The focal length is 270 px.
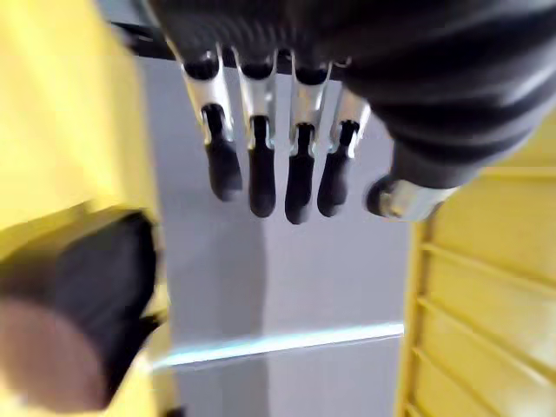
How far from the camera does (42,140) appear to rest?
0.765 ft

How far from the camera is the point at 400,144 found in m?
0.07

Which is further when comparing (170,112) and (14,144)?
(170,112)

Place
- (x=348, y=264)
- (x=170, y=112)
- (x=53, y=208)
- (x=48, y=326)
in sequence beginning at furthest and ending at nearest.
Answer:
(x=348, y=264) > (x=170, y=112) > (x=53, y=208) > (x=48, y=326)

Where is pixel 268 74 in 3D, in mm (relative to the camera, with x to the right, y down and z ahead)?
(-6, -55, 100)

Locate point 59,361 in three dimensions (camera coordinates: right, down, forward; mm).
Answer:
(-156, 96, 189)

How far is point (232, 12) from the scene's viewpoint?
50 millimetres

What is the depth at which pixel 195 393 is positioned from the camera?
39.35 inches

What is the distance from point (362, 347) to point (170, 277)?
80.6cm

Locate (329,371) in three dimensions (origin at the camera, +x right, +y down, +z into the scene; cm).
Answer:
(18.7, 60.4, 111.9)

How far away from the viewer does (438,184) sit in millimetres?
75

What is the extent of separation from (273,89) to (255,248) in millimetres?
849

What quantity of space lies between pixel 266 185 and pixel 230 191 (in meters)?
0.02

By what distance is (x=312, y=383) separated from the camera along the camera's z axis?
111.3cm

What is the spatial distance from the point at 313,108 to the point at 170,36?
0.199 feet

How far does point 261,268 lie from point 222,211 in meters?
0.24

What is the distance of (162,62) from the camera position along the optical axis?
2.526ft

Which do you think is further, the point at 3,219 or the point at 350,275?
the point at 350,275

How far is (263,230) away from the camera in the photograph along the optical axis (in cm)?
93.6

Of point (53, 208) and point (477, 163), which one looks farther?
point (53, 208)

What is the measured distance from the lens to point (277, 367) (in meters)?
1.06

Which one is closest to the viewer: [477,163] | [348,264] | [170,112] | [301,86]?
[477,163]

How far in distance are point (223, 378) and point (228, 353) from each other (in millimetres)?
106
